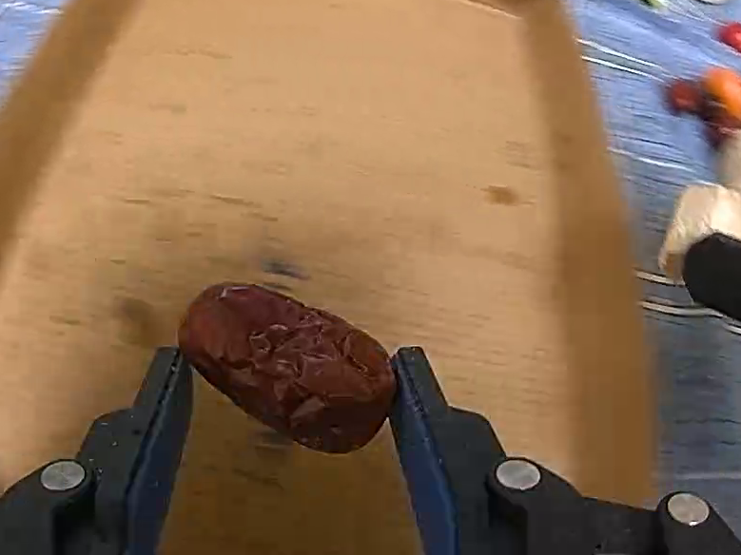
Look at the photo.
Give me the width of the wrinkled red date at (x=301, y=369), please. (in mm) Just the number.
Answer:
24
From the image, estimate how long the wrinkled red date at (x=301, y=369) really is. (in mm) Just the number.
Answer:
44
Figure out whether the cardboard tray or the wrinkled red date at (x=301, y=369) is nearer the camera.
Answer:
wrinkled red date
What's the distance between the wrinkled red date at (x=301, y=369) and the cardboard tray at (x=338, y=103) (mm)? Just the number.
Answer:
150
